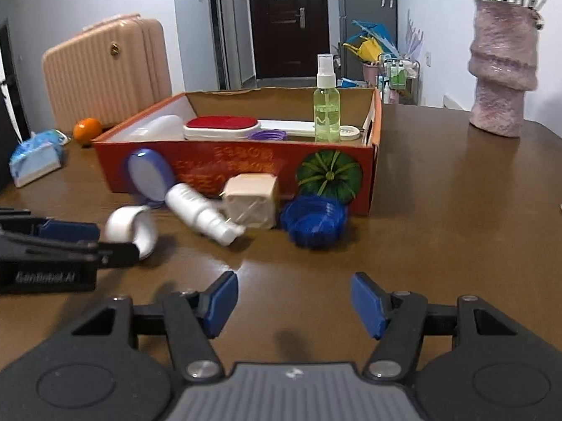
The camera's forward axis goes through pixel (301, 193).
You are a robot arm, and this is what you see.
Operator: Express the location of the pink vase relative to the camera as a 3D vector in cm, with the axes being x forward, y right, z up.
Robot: (36.8, 33.1, 24.8)
